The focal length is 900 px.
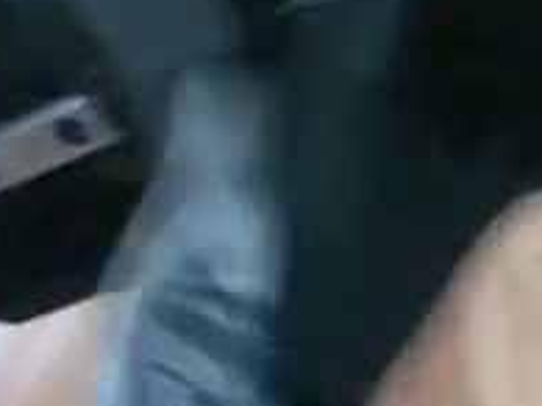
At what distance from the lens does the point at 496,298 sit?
43.1cm

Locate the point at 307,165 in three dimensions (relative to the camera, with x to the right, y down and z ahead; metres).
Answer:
(0.004, -0.004, 0.100)

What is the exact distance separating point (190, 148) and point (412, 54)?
1.07 inches

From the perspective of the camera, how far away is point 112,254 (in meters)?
0.18

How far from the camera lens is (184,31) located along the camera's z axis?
112 millimetres

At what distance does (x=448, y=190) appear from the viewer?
4.26 inches

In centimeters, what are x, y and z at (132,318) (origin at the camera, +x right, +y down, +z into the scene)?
(-1.2, 1.1, 8.9)

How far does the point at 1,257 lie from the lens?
0.18m

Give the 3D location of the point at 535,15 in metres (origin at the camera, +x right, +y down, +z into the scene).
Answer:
(0.035, -0.026, 0.120)

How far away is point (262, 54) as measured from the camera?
4.30 inches

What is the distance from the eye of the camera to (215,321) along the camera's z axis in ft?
0.29

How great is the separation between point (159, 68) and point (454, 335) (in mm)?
322

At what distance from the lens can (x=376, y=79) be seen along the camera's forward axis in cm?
10.3

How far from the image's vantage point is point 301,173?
0.325 ft
